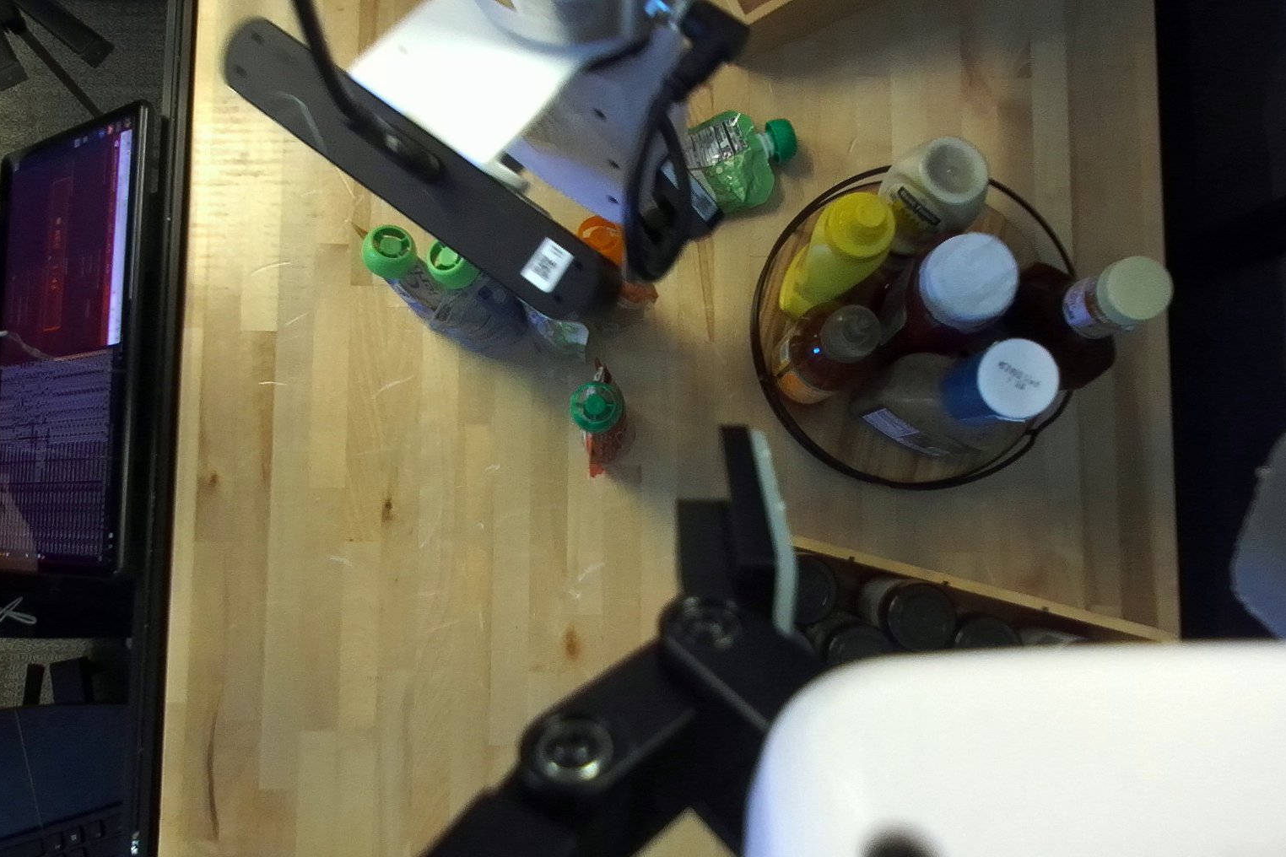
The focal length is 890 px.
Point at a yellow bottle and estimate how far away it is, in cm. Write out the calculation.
Location: (841, 257)
Opposite edges: (809, 240), (866, 276)
Size in the image = √((866 − 809)² + (276 − 240)²) = 67 px
True size ≈ 4.2 cm
Depth = focal length × true size / size in the image = 890 × 4.2 / 67 = 55.8 cm
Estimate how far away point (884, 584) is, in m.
0.600
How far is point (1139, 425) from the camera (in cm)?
68.5
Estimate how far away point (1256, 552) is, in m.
0.155
